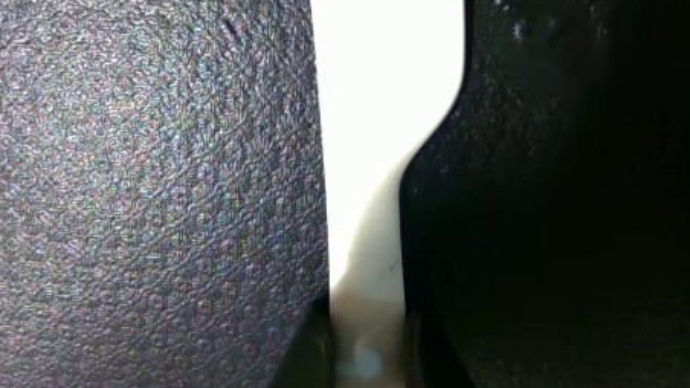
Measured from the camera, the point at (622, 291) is 89 millimeters away.
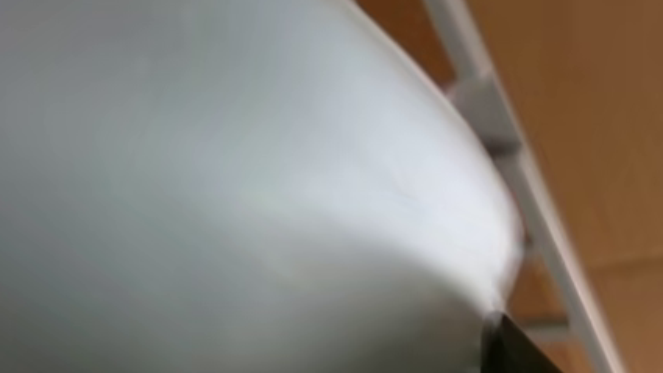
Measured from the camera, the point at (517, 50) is 339 millimeters away.
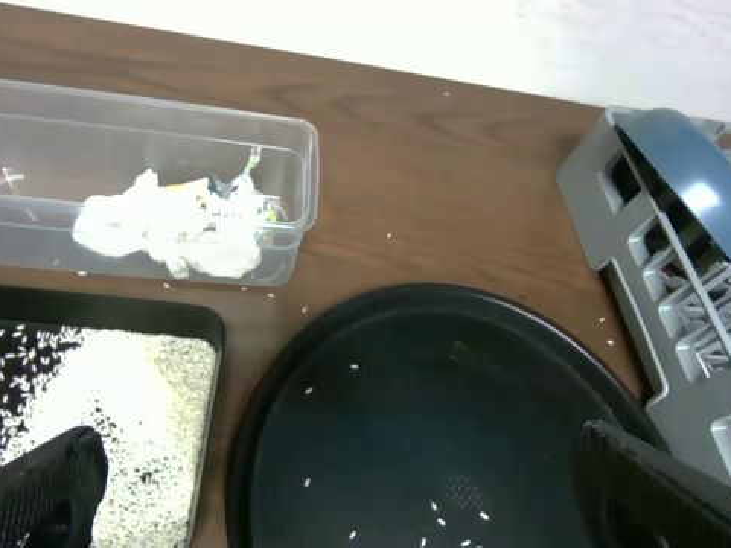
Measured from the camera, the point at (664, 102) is 738 millimeters away.
